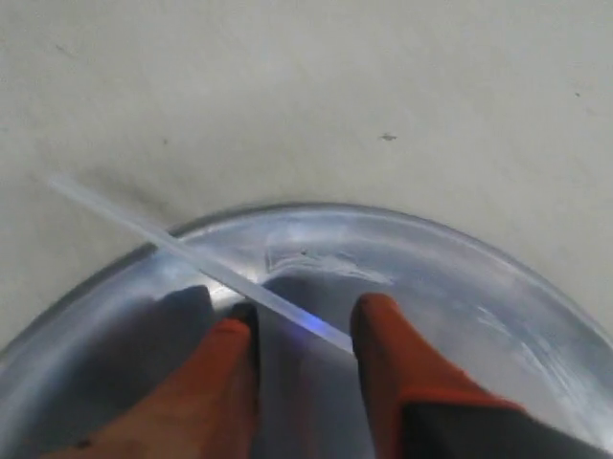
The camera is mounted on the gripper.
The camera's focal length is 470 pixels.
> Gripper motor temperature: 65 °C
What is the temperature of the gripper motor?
The gripper motor is at 65 °C.
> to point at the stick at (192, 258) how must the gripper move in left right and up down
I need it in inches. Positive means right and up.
-1.5, +0.1
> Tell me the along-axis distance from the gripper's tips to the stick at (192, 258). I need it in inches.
1.7
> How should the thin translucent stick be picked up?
Grip it gently across its narrow width so that it doesn't bend or slip.
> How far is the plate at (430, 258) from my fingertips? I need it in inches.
3.0
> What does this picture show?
Two blurry orange-brown gripper fingers are near a thin, pale translucent stick that lies across the rim of a round, shiny metal dish on a light, speckled surface.
